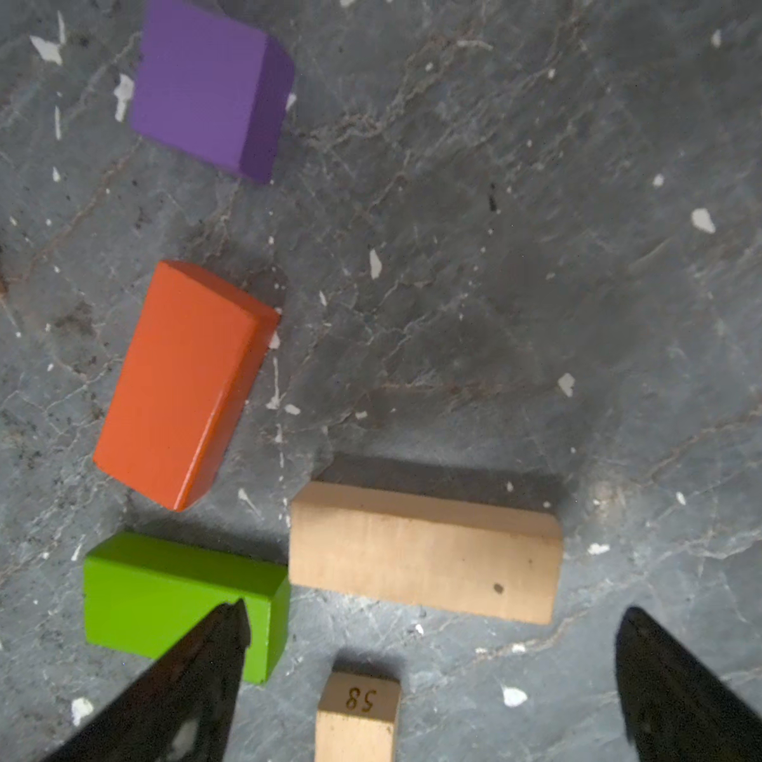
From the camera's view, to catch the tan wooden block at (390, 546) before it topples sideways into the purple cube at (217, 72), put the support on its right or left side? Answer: Left.
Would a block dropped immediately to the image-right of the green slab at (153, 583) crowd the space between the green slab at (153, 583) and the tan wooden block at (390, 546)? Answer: Yes.
